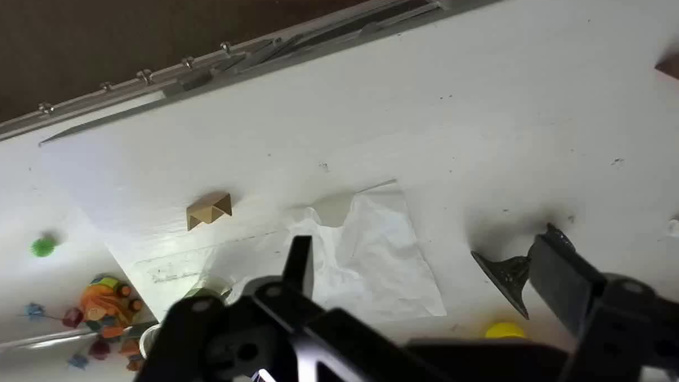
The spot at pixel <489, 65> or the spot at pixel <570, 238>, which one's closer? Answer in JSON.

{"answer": "spot at pixel <489, 65>"}

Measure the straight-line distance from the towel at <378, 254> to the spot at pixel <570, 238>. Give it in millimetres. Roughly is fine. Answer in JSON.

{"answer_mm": 225}

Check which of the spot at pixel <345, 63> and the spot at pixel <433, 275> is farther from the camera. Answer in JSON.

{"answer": "spot at pixel <433, 275>"}

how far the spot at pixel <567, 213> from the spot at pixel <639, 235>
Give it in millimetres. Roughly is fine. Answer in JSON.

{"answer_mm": 89}

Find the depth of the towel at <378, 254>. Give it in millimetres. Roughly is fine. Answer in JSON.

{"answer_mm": 511}

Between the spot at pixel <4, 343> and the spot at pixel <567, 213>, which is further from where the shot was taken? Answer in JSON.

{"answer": "spot at pixel <4, 343>"}

